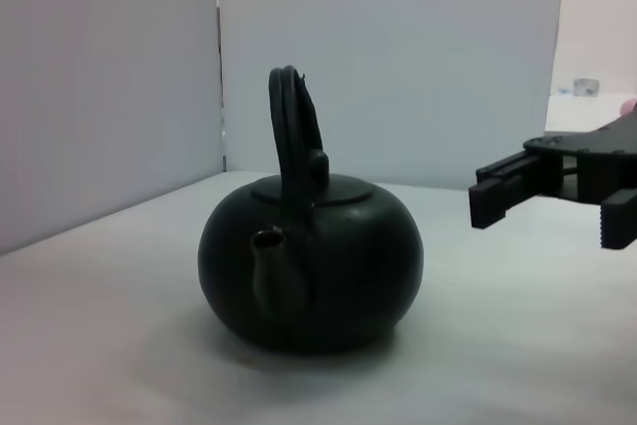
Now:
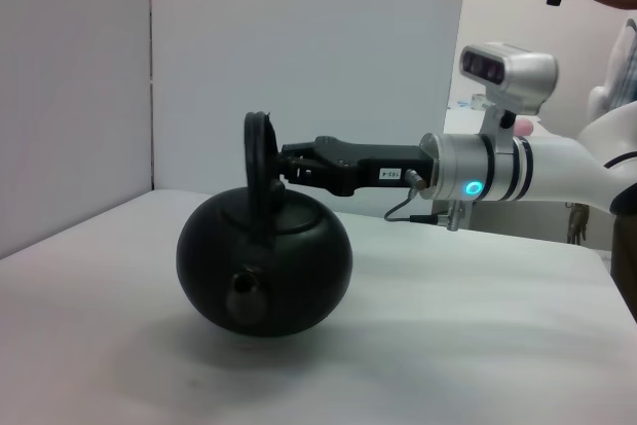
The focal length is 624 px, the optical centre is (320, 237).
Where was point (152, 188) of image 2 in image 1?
[224, 170]
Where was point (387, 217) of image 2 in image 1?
hidden
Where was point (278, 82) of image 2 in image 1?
[355, 45]
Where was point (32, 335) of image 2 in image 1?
[68, 312]
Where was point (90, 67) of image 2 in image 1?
[150, 34]
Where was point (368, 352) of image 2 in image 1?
[463, 333]
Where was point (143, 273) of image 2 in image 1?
hidden
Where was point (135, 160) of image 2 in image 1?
[203, 139]
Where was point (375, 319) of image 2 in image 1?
[471, 296]
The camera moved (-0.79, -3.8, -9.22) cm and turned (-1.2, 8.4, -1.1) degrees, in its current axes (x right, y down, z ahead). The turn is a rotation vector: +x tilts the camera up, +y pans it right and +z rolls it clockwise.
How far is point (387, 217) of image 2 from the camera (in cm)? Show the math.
In image 1: hidden, so can't triangulate
Estimated depth ≈ 85.2 cm
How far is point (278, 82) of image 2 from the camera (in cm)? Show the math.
In image 1: (355, 45)
Lens distortion: small
Corrected for the turn = (355, 45) rotated by (1.2, -8.4, 1.1) degrees = (267, 30)
Shift in y = 30 - 82 = -52 px
Pixels from centre = 30 - 237 = -207 px
Depth = (focal length · move down - pixels from centre · move ahead) / shift = (624 · (-3.8) - (-207) · (-9.22)) / (-52) = (-2371.2 - 1908.54) / (-52) = -4279.74 / (-52) = 82.3 cm
